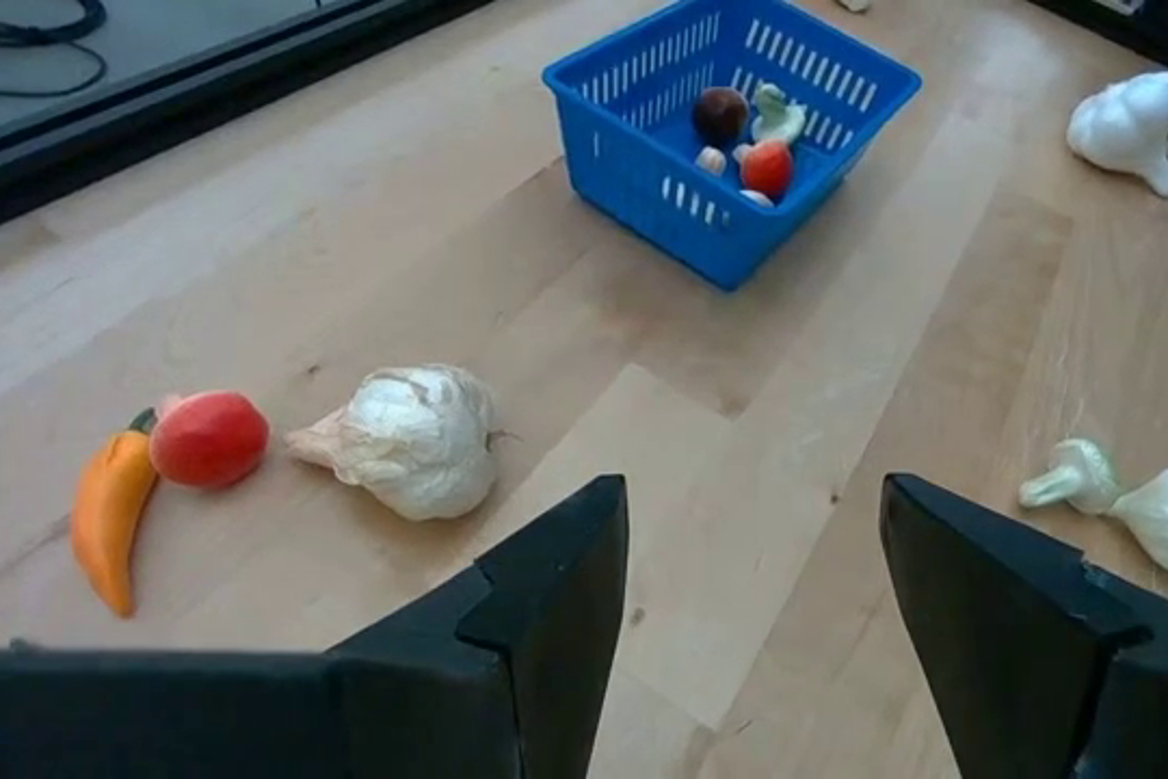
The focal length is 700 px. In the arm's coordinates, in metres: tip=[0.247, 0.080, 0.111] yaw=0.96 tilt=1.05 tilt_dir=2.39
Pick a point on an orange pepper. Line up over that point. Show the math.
Orange pepper: at (109, 516)
Going straight down, the gripper lands at: (633, 718)
Gap right in the picture ≈ -0.147 m
Gap up in the picture ≈ 0.039 m
Picture right, in the arm's axes = (cos(yaw), sin(yaw)) = (cos(0.96), sin(0.96)) = (0.574, 0.819)
Picture up, in the arm's axes = (-sin(yaw), cos(yaw)) = (-0.819, 0.574)
Move = gap right · picture right + gap up · picture up = -0.147 · (0.574, 0.819) + 0.039 · (-0.819, 0.574) = (-0.116, -0.098) m
Target = tip + move = (0.247, 0.080) + (-0.116, -0.098) = (0.131, -0.018) m
Length of the move = √((-0.116)² + (-0.098)²) = 0.152 m
Lined up before moving (within 0.02 m)? 0.152 ≥ 0.02, so no
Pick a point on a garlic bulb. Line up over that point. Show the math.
Garlic bulb: at (416, 440)
Going straight down, the gripper lands at: (633, 718)
Gap right in the picture ≈ -0.069 m
Gap up in the picture ≈ 0.054 m
Picture right, in the arm's axes = (cos(yaw), sin(yaw)) = (cos(0.96), sin(0.96)) = (0.574, 0.819)
Picture up, in the arm's axes = (-sin(yaw), cos(yaw)) = (-0.819, 0.574)
Move = gap right · picture right + gap up · picture up = -0.069 · (0.574, 0.819) + 0.054 · (-0.819, 0.574) = (-0.084, -0.026) m
Target = tip + move = (0.247, 0.080) + (-0.084, -0.026) = (0.163, 0.054) m
Length of the move = √((-0.084)² + (-0.026)²) = 0.088 m
Lined up before moving (within 0.02 m)? 0.088 ≥ 0.02, so no
